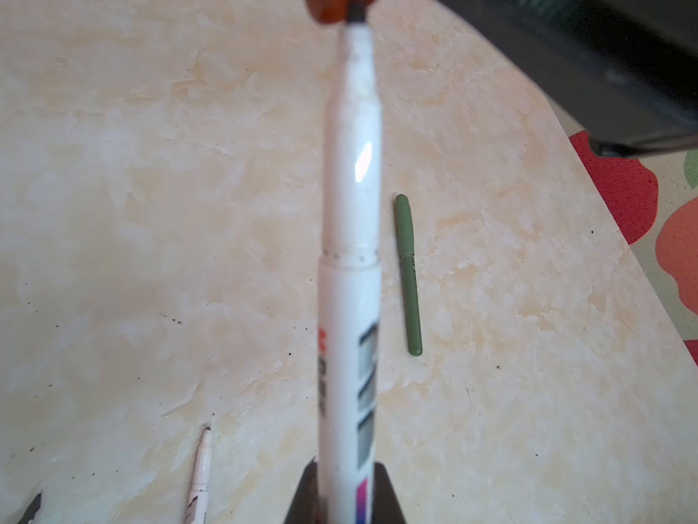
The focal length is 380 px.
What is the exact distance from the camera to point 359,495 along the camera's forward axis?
6.3cm

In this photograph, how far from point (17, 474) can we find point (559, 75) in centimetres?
26.4

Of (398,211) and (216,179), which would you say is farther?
(398,211)

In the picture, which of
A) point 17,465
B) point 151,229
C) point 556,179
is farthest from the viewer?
point 556,179

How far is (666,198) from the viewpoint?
55.1 cm

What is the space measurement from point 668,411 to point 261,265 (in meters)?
0.486

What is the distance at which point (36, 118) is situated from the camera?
247 millimetres

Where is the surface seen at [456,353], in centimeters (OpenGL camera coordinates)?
(9.4, -7.5, -33.2)

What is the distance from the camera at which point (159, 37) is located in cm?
31.3

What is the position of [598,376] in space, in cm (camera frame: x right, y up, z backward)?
(26.6, -11.4, -40.6)

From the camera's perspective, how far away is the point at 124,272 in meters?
0.237

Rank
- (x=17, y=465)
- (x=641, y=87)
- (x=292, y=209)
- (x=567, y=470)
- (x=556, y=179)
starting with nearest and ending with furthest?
(x=641, y=87)
(x=17, y=465)
(x=292, y=209)
(x=567, y=470)
(x=556, y=179)

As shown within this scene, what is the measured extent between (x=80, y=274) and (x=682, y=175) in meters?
0.706

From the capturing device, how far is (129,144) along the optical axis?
26.9 centimetres

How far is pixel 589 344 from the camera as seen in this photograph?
0.418 metres

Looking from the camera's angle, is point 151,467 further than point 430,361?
No

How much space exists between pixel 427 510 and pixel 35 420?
24.8 centimetres

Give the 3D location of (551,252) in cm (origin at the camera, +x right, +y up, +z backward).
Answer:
(23.9, 1.0, -45.0)

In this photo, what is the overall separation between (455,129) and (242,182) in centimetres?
27.8

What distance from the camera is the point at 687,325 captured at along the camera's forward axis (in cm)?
56.0

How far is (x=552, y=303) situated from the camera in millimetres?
417

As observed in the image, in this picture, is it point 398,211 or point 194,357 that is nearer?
point 194,357

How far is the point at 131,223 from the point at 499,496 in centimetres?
33.3
